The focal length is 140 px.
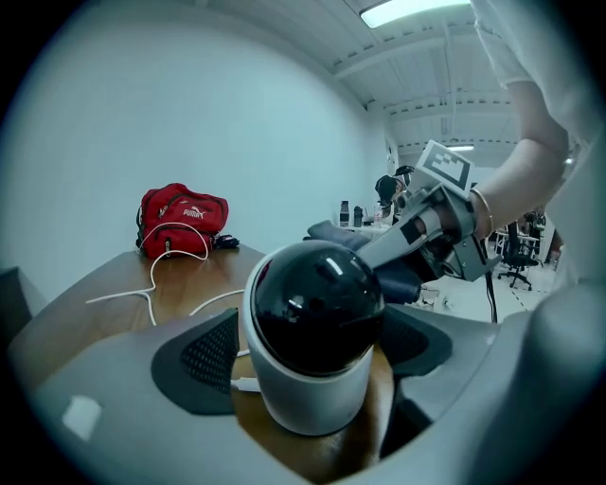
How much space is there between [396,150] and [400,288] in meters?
3.495

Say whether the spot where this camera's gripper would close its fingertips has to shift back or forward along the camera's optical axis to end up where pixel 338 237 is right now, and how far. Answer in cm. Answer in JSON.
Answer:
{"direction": "forward", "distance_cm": 5.8}

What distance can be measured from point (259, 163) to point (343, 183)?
1000 mm

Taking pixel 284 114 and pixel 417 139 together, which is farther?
pixel 417 139

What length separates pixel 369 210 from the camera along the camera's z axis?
6.877 feet

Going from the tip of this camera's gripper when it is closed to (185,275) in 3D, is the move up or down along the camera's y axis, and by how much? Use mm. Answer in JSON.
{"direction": "down", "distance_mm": 29}

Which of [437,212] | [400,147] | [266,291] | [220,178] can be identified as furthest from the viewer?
[400,147]

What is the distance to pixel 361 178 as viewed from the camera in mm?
1828

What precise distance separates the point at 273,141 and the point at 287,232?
68.5 cm

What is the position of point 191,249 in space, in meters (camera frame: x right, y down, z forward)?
(-0.404, 0.032, 0.424)

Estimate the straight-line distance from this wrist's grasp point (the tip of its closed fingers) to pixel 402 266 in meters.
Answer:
0.098

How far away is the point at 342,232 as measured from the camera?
174 millimetres

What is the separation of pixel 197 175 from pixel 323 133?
3.972ft

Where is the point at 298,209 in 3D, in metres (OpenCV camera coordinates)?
(-0.064, -0.248, 1.141)

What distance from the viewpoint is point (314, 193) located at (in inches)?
49.02

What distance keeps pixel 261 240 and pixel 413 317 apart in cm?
95.5

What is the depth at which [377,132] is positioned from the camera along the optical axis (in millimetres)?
1915

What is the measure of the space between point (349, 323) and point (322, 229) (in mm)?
117

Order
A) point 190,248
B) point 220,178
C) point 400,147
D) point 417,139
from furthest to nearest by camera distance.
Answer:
point 400,147
point 417,139
point 220,178
point 190,248

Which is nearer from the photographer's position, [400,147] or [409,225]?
[409,225]

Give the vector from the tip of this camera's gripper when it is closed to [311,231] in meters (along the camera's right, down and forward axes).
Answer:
(-0.001, -0.064, 0.068)

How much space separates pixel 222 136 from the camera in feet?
2.180

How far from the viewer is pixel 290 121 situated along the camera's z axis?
0.961m

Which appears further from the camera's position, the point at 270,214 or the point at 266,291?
the point at 270,214

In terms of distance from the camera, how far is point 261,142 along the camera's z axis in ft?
2.756

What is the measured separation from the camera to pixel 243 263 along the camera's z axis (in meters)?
0.383

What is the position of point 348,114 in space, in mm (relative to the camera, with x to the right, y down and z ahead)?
(569, -1706, 1518)
